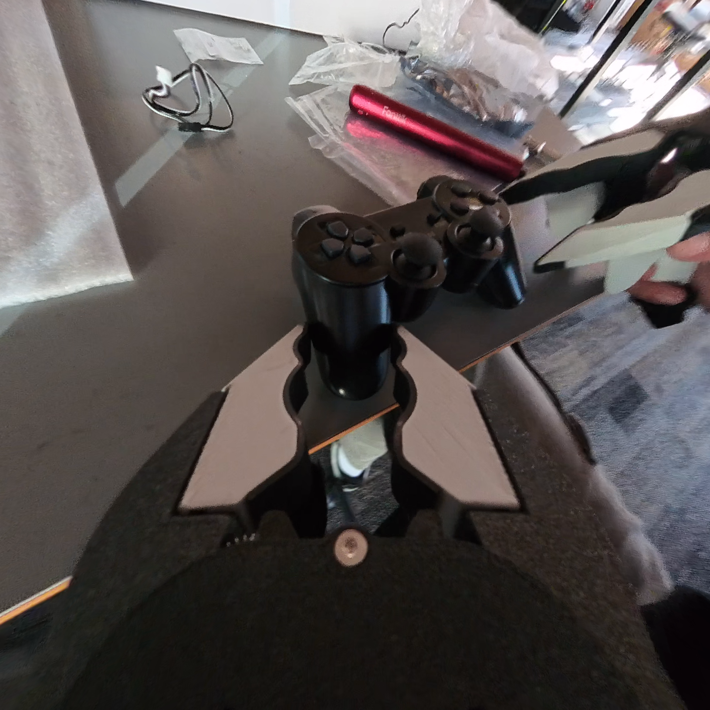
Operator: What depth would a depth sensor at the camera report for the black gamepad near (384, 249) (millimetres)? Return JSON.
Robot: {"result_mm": 135}
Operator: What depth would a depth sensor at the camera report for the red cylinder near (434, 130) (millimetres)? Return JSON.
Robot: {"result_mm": 259}
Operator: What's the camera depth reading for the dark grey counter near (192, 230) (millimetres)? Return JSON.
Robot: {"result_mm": 175}
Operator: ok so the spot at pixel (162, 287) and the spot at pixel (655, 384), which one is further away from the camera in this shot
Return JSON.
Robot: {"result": "spot at pixel (655, 384)"}
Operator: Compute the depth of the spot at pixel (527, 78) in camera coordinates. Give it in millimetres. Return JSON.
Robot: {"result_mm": 319}
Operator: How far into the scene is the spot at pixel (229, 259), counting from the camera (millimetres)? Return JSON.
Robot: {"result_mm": 172}
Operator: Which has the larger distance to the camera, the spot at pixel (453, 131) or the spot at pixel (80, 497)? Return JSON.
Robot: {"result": "spot at pixel (453, 131)"}
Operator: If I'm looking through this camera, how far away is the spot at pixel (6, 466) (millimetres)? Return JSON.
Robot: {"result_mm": 111}
